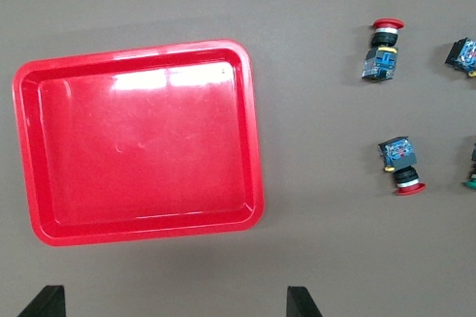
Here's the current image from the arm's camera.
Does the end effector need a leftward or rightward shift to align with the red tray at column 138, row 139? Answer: left
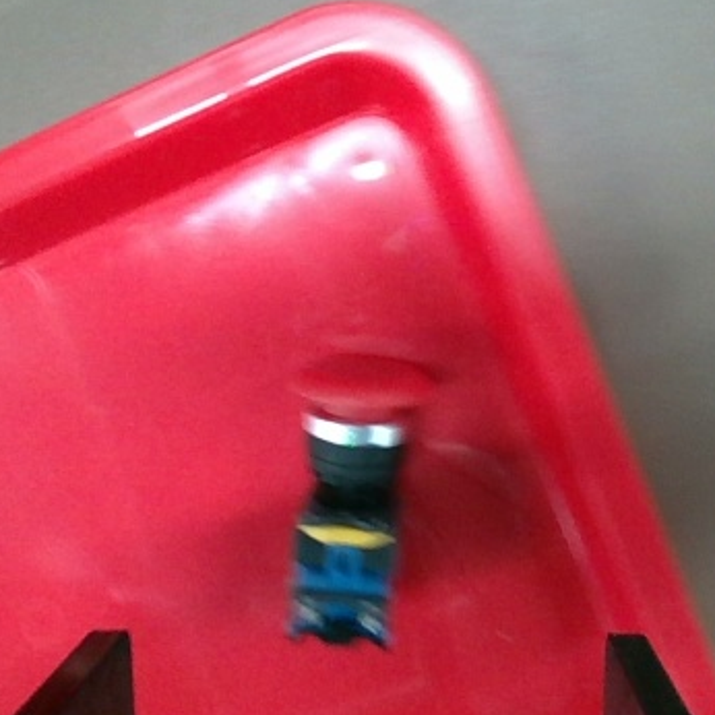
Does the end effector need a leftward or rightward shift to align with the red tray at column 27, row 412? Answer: left
